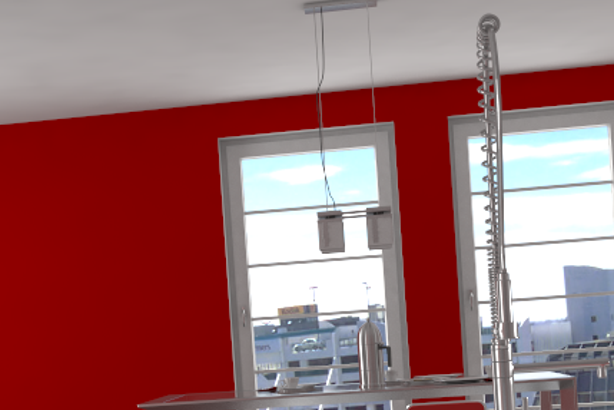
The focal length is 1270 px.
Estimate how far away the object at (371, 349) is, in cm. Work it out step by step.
Opposite edges: (370, 317), (375, 388)
True size ≈ 29.6 cm
Size in pixels = √((375 - 370)² + (388 - 317)²) = 71 px
Depth = focal length × true size / size in pixels = 1270 × 29.6 / 71 = 529.5 cm
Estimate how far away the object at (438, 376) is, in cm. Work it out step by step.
Opposite edges: (413, 378), (462, 376)
True size ≈ 21.4 cm
Size in pixels = √((462 - 413)² + (378 - 376)²) = 49 px
Depth = focal length × true size / size in pixels = 1270 × 21.4 / 49 = 554.7 cm
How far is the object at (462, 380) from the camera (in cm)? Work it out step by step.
Opposite edges: (439, 379), (491, 379)
True size ≈ 20.6 cm
Size in pixels = 491 - 439 = 52 px
Depth = focal length × true size / size in pixels = 1270 × 20.6 / 52 = 503.1 cm
